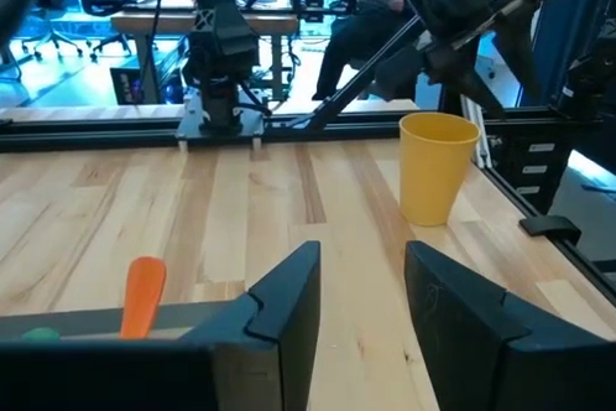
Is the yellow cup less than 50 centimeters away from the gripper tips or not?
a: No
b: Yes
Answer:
b: Yes
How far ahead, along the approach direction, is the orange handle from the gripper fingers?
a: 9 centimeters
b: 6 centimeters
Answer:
a: 9 centimeters
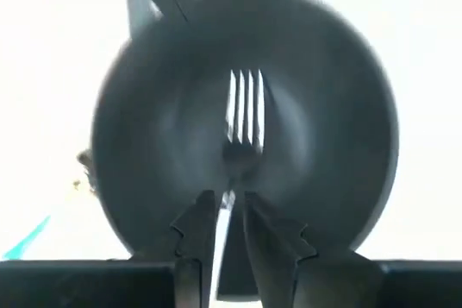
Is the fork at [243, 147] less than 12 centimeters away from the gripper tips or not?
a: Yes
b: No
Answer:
a: Yes
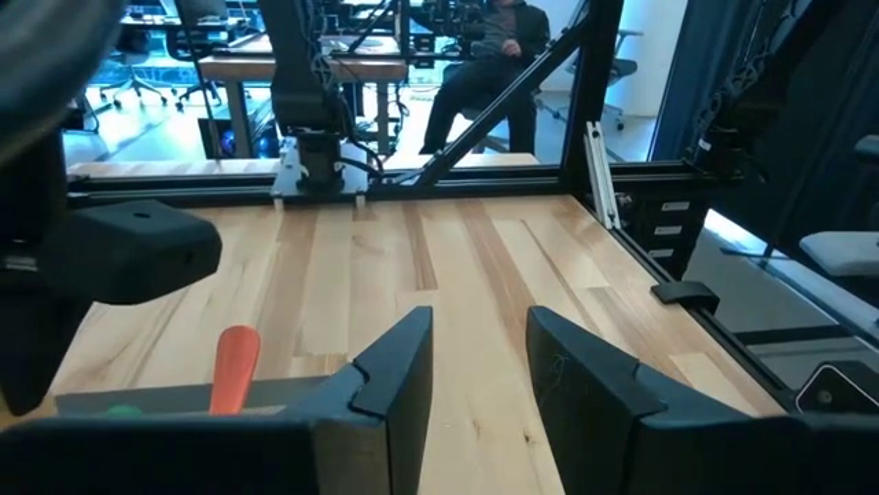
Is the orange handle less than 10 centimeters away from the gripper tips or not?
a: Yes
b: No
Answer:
b: No
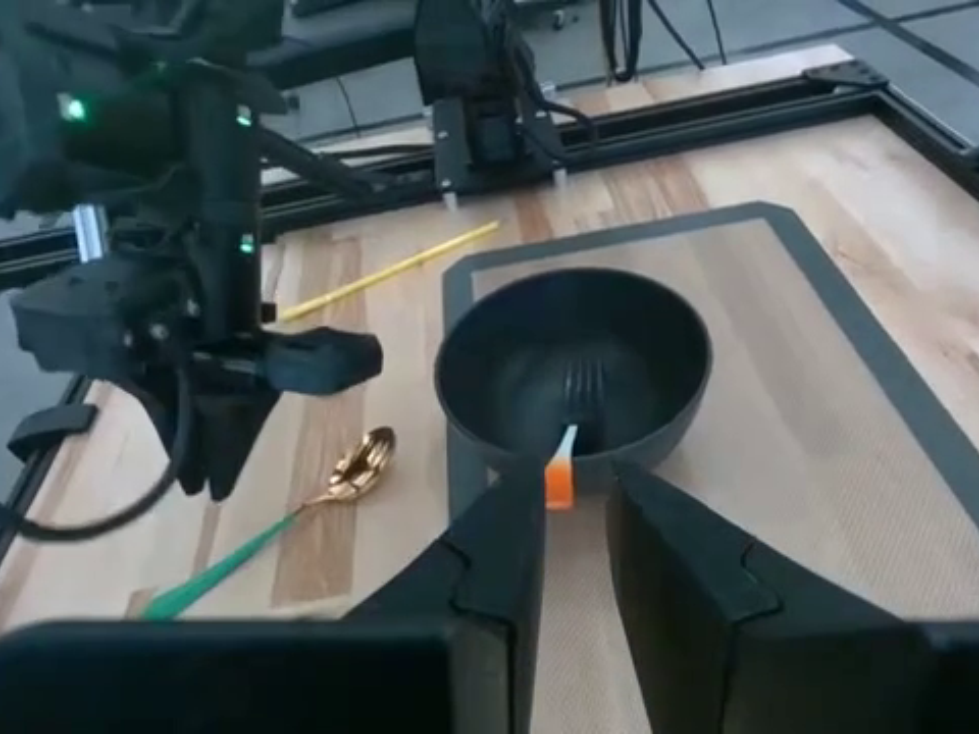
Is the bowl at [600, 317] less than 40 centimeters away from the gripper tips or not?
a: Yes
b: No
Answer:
a: Yes
